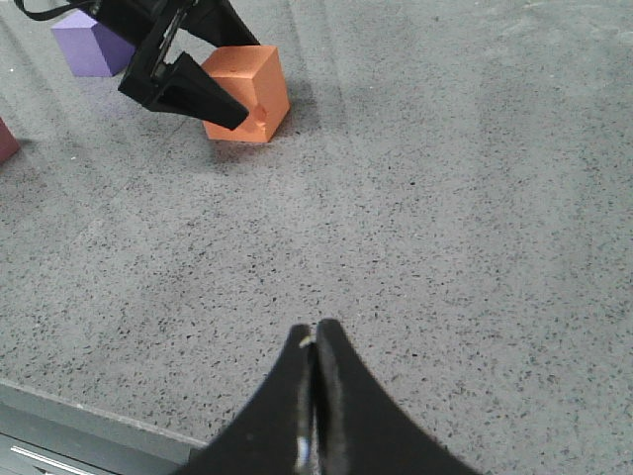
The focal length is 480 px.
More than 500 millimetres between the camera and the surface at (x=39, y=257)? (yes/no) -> No.
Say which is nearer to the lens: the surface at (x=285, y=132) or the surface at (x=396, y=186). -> The surface at (x=396, y=186).
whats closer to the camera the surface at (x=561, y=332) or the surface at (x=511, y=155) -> The surface at (x=561, y=332).
